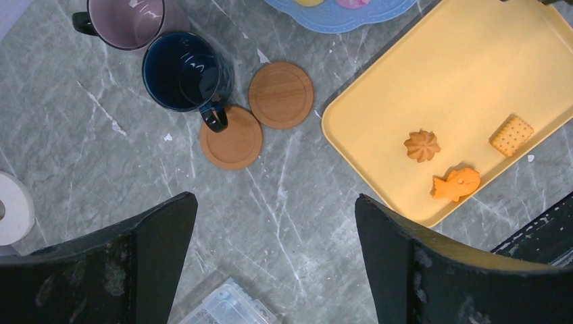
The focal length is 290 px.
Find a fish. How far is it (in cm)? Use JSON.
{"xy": [460, 185], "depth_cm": 38.5}
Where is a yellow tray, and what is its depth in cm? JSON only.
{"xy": [478, 67], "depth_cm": 37.6}
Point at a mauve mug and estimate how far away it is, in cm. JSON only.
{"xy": [128, 21], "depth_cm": 37.5}
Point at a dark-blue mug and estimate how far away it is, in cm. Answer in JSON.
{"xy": [188, 72], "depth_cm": 40.2}
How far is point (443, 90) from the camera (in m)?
0.384
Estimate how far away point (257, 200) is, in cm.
42.8
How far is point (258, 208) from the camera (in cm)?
43.0
